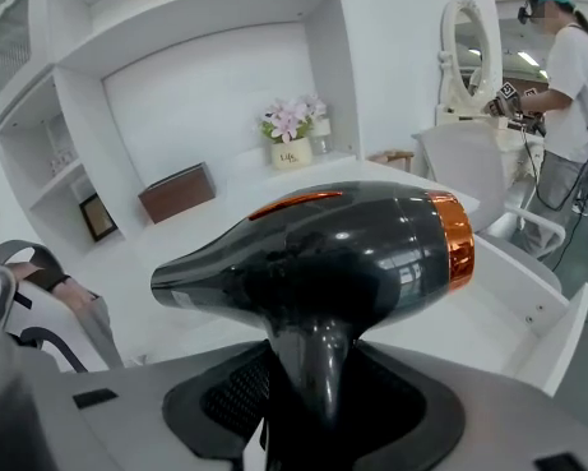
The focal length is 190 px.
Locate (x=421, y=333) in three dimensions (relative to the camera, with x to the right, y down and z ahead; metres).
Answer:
(0.189, 0.146, 0.229)

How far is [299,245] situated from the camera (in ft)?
0.257

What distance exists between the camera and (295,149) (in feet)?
1.757

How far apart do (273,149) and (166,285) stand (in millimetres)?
538

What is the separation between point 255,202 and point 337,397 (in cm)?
41.8

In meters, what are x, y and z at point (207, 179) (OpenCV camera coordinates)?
(-0.247, -0.160, 0.521)

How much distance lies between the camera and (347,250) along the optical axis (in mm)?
74

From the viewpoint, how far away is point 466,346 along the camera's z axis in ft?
0.612

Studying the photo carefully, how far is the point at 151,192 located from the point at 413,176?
0.682 m

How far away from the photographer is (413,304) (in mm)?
75

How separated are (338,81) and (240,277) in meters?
0.644

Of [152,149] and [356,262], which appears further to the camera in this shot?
[152,149]

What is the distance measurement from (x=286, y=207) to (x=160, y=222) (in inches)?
22.62

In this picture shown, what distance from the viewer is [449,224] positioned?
2.87 inches

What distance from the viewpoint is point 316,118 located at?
1.882ft

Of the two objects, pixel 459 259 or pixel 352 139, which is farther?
pixel 352 139

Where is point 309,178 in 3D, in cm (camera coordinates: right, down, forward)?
(3.9, -15.3, 50.0)

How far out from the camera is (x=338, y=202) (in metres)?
0.086

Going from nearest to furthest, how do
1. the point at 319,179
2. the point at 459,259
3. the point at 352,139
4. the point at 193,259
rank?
1. the point at 459,259
2. the point at 193,259
3. the point at 319,179
4. the point at 352,139

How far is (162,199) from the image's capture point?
496 millimetres

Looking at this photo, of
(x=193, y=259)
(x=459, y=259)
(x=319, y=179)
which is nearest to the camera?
(x=459, y=259)

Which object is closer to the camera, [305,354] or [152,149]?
[305,354]

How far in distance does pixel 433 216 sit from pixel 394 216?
0.020 m
